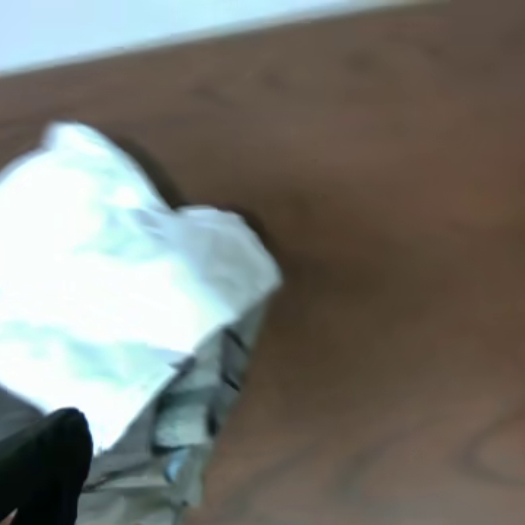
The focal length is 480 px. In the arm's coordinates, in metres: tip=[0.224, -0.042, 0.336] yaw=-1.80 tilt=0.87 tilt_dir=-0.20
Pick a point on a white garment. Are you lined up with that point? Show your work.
White garment: pixel (98, 277)
Spot straight below the gripper: (325, 462)
Error right in the image ≈ -0.177 m
Error up in the image ≈ 0.130 m
Image right, in the arm's axes = (cos(yaw), sin(yaw)) = (cos(-1.80), sin(-1.80)) = (-0.227, -0.974)
Image up, in the arm's axes = (-sin(yaw), cos(yaw)) = (0.974, -0.227)
Move = error right × image right + error up × image up = -0.177 × (-0.227, -0.974) + 0.130 × (0.974, -0.227) = (0.167, 0.143) m
Goal = tip + move = (0.224, -0.042) + (0.167, 0.143) = (0.391, 0.101) m
Length of the move = √(0.167² + 0.143²) = 0.220 m
Lined up (within 0.02 m)? 0.220 ≥ 0.02, so no
